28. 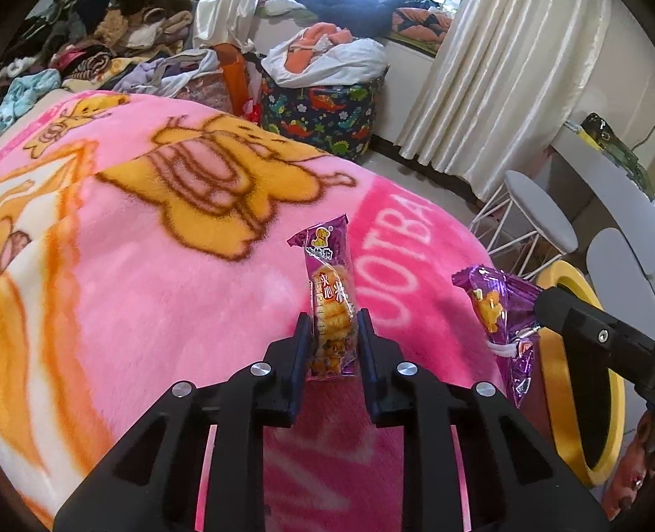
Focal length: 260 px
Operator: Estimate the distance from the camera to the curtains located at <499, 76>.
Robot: Its depth is about 69.3 centimeters.
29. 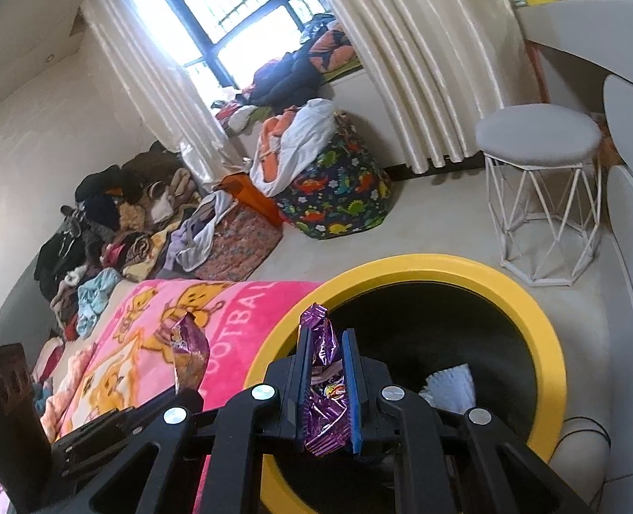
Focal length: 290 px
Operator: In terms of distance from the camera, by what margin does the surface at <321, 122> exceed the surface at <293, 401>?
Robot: It's 96.9 centimeters farther away.
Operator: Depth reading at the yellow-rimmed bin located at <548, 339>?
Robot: Around 14.8 centimeters.
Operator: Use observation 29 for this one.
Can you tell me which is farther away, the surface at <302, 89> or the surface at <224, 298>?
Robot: That's the surface at <302, 89>.
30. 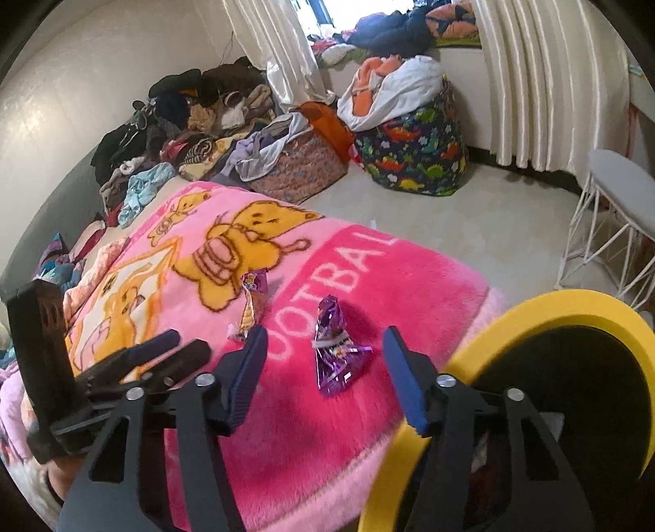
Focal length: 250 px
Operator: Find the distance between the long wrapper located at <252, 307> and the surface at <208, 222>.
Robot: My estimate is 26.1 centimeters.
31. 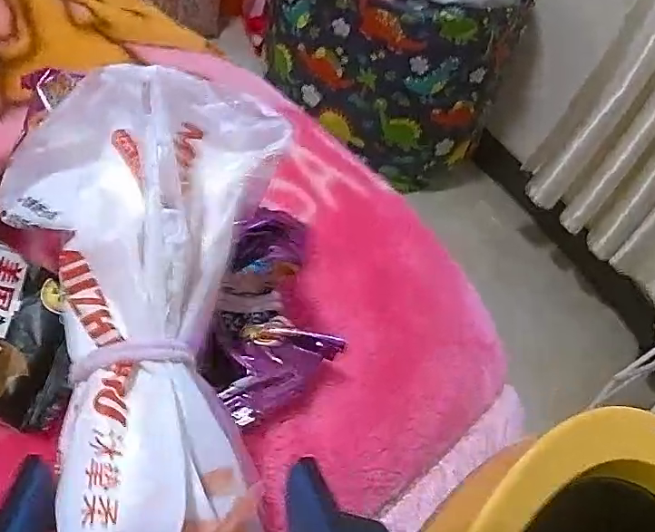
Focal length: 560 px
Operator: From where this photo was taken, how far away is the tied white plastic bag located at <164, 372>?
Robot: Approximately 10.6 centimeters.
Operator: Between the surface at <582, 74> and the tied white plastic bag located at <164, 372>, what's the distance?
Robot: Straight line: 130.2 centimeters.
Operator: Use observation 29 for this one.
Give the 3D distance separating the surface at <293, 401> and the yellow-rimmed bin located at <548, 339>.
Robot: That's roughly 18.7 centimeters.
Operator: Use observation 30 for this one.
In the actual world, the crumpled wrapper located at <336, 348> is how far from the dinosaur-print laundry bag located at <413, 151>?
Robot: About 92.9 centimeters apart.
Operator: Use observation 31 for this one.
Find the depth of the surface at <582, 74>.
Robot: That's 113.9 centimeters.
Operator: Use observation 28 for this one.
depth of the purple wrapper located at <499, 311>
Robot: Roughly 10.1 centimeters.
